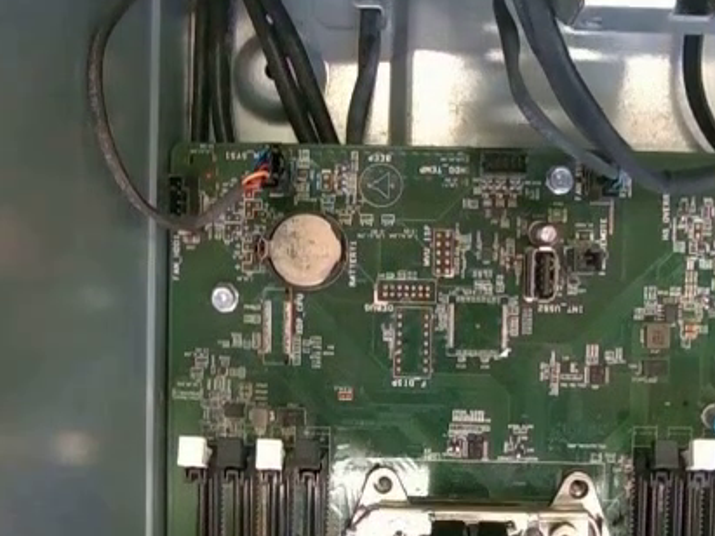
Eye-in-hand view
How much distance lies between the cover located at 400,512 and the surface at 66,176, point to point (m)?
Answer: 0.120 m
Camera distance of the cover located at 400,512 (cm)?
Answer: 19.1 cm
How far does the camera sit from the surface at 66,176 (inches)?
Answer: 6.0 in
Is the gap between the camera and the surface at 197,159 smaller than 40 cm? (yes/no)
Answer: yes
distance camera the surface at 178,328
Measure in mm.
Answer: 203 mm
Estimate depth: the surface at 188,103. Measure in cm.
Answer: 21.5 cm
